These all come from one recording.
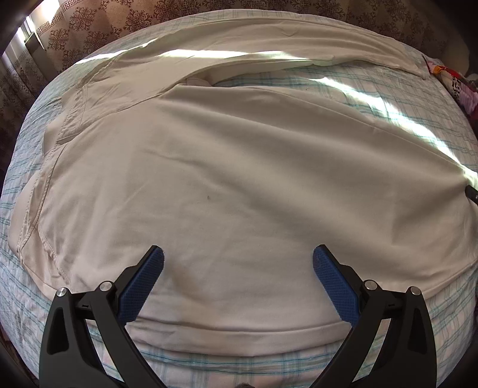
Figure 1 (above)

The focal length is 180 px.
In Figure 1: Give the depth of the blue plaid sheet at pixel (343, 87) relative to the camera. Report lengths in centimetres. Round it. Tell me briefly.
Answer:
Somewhere near 17 cm.
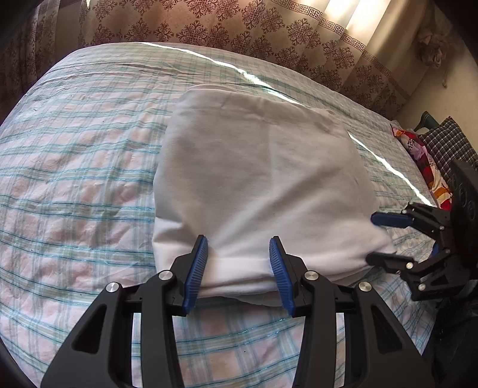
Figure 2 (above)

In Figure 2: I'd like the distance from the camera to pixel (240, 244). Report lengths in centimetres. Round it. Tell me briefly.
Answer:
Approximately 12 cm.
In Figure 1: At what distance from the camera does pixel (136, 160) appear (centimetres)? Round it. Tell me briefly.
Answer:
About 14 cm.
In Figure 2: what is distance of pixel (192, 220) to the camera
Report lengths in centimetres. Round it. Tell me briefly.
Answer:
Somewhere near 12 cm.
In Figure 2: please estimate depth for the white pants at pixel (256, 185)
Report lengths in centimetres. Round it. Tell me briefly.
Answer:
The camera is 14 cm from the white pants at pixel (256, 185).
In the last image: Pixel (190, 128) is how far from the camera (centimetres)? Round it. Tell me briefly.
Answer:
13 cm or so.
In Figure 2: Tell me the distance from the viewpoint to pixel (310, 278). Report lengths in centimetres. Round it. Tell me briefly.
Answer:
Roughly 8 cm from the viewpoint.
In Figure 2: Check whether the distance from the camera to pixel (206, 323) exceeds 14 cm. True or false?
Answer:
False
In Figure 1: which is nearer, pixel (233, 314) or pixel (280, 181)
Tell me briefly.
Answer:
Pixel (233, 314) is closer to the camera.
